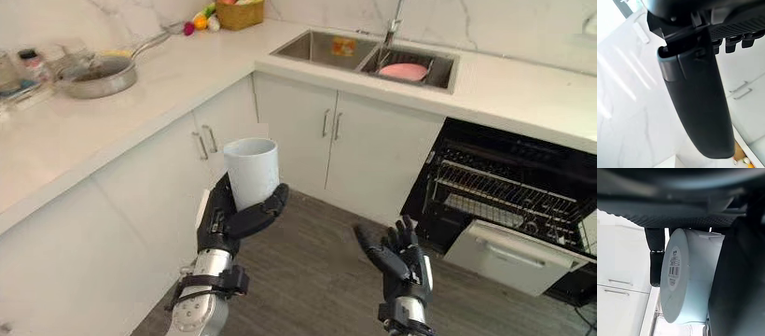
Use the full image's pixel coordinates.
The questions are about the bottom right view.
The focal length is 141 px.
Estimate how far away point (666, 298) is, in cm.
9.8
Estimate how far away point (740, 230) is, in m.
0.050
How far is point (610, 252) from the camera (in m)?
0.853
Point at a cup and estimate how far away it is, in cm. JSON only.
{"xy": [688, 276], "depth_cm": 7.0}
